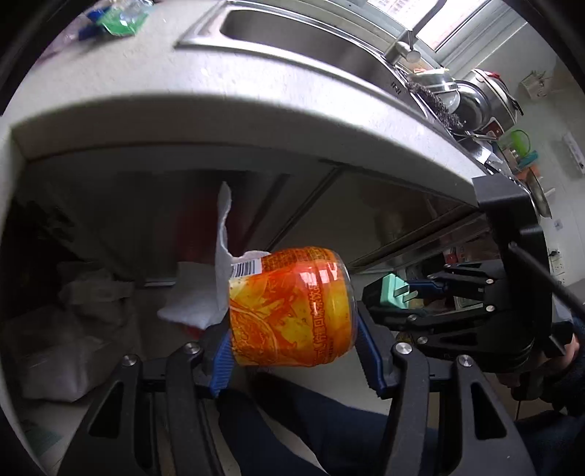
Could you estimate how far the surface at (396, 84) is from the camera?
~36.5 cm.
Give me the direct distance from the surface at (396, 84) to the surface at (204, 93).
~46.1 cm.
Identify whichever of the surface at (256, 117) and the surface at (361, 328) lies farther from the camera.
The surface at (256, 117).
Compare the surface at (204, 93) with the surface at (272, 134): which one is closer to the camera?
The surface at (204, 93).
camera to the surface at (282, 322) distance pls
~9.0 cm.
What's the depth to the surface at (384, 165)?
~21.1 cm.
